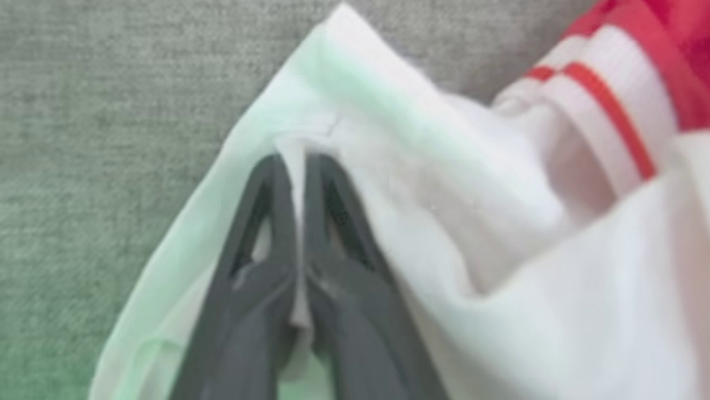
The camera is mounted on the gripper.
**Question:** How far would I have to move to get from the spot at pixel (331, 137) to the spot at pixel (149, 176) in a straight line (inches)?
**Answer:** 1.1 inches

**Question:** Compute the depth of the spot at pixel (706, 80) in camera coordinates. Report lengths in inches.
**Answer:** 4.2 inches

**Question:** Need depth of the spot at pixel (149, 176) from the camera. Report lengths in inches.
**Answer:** 3.8 inches

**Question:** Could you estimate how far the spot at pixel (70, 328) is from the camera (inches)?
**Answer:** 3.7 inches

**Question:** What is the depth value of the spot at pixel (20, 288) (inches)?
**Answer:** 3.7 inches

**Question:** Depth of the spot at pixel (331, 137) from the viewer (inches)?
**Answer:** 3.8 inches

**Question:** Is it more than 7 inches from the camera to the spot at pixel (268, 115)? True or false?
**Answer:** False

